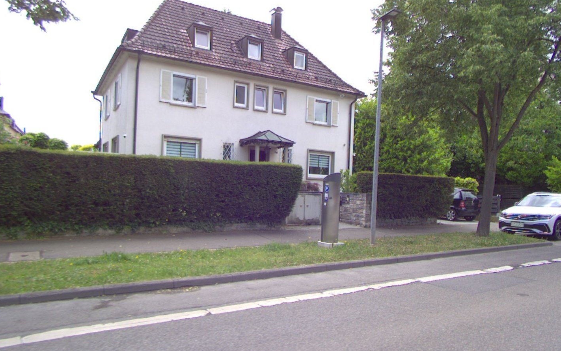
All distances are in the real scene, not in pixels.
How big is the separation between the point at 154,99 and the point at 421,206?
1229cm

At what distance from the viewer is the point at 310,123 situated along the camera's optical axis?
21.7m

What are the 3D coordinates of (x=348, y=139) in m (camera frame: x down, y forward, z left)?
(-2.01, 23.18, -3.99)

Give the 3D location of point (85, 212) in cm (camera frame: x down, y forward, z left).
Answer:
(90, 947, 489)

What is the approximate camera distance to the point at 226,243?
9.48 metres

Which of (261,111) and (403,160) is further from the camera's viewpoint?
(403,160)

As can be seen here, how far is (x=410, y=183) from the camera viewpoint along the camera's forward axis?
50.2 feet

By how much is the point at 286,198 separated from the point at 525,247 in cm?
680

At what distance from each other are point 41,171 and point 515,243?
499 inches

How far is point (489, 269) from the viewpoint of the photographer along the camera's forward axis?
778cm

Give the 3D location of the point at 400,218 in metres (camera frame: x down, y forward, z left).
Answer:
(1.61, 15.40, -4.69)

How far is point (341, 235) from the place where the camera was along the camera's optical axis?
11.6 m

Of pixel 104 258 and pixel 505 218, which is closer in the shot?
pixel 104 258

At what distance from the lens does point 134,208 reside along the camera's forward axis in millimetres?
10100

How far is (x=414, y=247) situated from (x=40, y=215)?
9.09 meters

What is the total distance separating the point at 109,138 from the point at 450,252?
55.5 feet

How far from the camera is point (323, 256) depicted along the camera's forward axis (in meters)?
8.15

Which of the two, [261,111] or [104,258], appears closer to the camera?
[104,258]

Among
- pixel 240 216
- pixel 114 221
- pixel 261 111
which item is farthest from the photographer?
pixel 261 111

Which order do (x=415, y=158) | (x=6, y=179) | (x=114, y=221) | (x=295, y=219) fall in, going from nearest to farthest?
(x=6, y=179) → (x=114, y=221) → (x=295, y=219) → (x=415, y=158)

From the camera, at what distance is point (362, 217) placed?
563 inches

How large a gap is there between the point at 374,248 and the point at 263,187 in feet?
12.6

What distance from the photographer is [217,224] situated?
1136 centimetres
